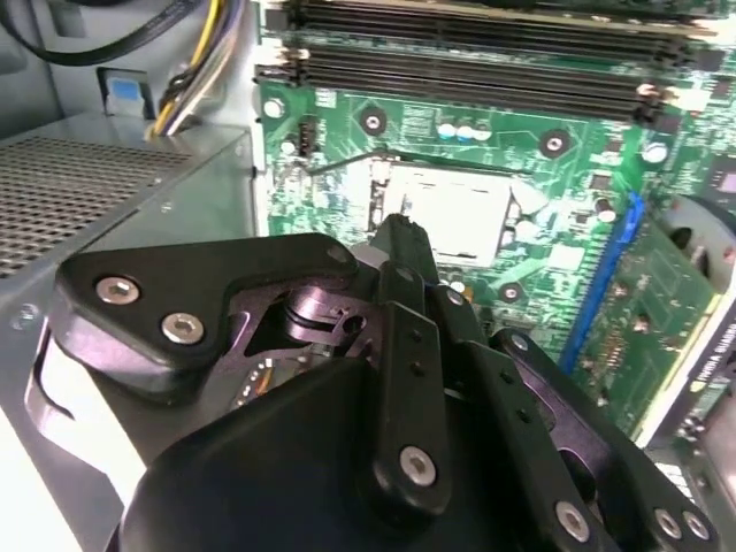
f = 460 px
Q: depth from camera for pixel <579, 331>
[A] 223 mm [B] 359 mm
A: A
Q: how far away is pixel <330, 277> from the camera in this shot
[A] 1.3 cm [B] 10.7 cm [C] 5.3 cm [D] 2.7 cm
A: B
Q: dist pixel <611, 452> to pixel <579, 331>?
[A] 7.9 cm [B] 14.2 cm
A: B
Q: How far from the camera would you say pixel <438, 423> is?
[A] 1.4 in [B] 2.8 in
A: B
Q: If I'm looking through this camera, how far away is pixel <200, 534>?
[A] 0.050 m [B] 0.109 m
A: A
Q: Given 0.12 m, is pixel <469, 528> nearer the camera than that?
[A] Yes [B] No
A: A
